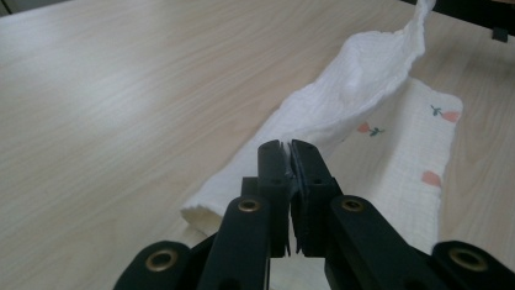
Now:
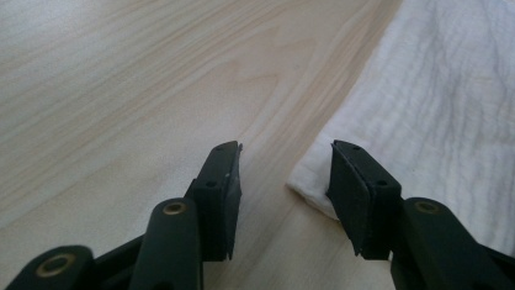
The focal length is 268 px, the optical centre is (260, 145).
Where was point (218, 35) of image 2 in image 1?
[224, 108]
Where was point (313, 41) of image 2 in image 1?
[283, 106]
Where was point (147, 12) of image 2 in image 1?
[184, 100]
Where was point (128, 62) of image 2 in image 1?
[173, 126]
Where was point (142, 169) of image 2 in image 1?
[178, 178]
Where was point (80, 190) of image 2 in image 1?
[148, 188]
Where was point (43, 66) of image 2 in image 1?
[132, 130]
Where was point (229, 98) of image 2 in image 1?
[228, 141]
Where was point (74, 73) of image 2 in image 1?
[146, 133]
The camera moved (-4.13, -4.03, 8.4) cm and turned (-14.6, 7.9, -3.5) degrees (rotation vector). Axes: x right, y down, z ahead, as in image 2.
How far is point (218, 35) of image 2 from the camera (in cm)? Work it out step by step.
In image 1: (224, 108)
Lens distortion: small
Without the rotation = (224, 108) rotated by (14.6, -7.9, 3.5) degrees = (186, 28)
Parallax in x = 186 - 218 = -32 px
Pixels from centre = 186 - 260 = -74 px
Depth = (focal length * move right - pixels from centre * move ahead) / parallax = (268 * (-4.13) - (-74) * 8.4) / (-32) = (-1106.84 - (-621.6)) / (-32) = -485.24 / (-32) = 15.2 cm
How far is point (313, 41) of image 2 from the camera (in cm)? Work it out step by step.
In image 1: (283, 106)
Lens distortion: small
Without the rotation = (283, 106) rotated by (14.6, -7.9, 3.5) degrees = (251, 33)
Parallax in x = 251 - 313 = -62 px
Pixels from centre = 251 - 260 = -9 px
Depth = (focal length * move right - pixels from centre * move ahead) / parallax = (268 * (-4.13) - (-9) * 8.4) / (-62) = (-1106.84 - (-75.6)) / (-62) = -1031.24 / (-62) = 16.6 cm
